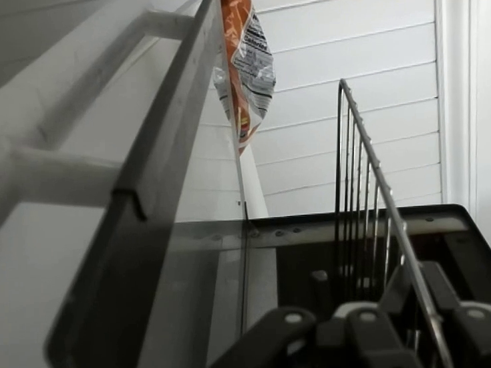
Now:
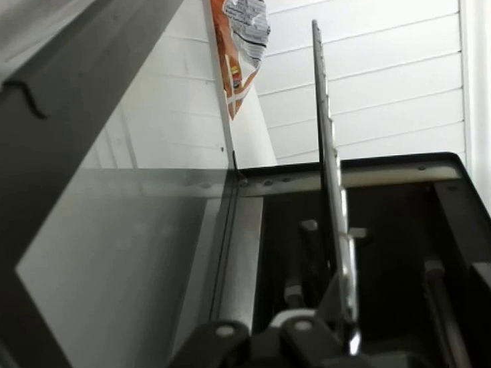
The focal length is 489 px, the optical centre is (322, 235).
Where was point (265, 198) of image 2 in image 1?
[277, 249]
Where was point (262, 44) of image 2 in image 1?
[268, 95]
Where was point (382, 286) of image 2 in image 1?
hidden
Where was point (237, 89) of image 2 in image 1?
[242, 138]
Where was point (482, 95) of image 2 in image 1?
[457, 139]
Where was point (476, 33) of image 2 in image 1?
[452, 81]
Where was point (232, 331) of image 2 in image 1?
on the gripper
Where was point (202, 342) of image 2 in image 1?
on the gripper
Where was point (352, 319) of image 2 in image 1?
on the gripper
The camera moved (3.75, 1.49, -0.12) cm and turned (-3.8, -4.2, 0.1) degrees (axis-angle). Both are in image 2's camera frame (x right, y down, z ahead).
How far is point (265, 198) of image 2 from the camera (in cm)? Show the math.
Same point in image 1: (277, 249)
Lens distortion: small
With the camera's turn undone = (277, 249) rotated by (3.8, 4.2, -0.1) degrees = (313, 217)
Shift in x = 313 − 265 = 48 px
Pixels from centre = 313 − 322 = -9 px
Depth = (focal length × move right − pixels from centre × move ahead) ÷ shift = (489 × 3.75 − (-9) × (-0.12)) ÷ 48 = (1833.75 − 1.08) ÷ 48 = 1832.67 ÷ 48 = 38.2 cm
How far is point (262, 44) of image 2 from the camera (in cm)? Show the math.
Same point in image 1: (268, 95)
Lens distortion: small
With the camera's turn undone = (268, 95) rotated by (3.8, 4.2, -0.1) degrees = (303, 60)
Shift in x = 303 − 262 = 41 px
Pixels from centre = 303 − 322 = -19 px
Depth = (focal length × move right − pixels from centre × move ahead) ÷ shift = (489 × 3.75 − (-19) × (-0.12)) ÷ 41 = (1833.75 − 2.28) ÷ 41 = 1831.47 ÷ 41 = 44.7 cm
